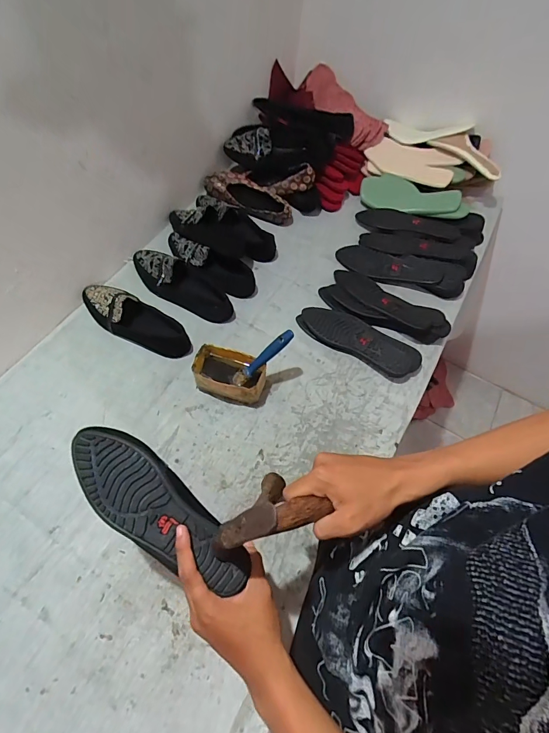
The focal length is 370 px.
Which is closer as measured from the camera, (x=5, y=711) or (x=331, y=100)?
(x=5, y=711)

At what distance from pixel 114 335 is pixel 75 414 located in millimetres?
172

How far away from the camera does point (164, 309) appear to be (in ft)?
2.58

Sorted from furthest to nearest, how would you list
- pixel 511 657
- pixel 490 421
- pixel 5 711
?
pixel 490 421, pixel 5 711, pixel 511 657

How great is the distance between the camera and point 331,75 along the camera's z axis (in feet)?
3.46

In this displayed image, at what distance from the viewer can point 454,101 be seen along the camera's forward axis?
90.9 cm

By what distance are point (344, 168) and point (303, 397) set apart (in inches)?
25.88

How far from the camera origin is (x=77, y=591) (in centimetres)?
53.8

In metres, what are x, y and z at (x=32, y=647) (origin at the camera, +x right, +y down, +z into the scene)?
(-0.326, 0.379, 0.503)

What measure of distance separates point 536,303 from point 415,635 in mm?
1447

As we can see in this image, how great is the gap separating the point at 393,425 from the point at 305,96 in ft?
3.15

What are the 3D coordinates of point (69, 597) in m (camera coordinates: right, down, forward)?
(-0.294, 0.329, 0.534)

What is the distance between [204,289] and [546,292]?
123.8 centimetres

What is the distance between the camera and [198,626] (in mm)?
379

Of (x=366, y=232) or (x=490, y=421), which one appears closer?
(x=366, y=232)

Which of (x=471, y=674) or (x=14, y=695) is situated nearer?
(x=471, y=674)

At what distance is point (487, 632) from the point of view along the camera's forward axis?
229mm

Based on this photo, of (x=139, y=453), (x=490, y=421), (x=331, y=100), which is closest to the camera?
(x=139, y=453)

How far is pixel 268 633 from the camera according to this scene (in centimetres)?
37.9

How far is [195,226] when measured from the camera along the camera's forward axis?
82.4 centimetres

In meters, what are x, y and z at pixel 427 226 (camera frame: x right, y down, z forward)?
(0.378, -0.345, 0.922)

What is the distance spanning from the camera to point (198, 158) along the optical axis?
35.88 inches

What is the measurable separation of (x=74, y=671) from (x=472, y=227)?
44.90 inches
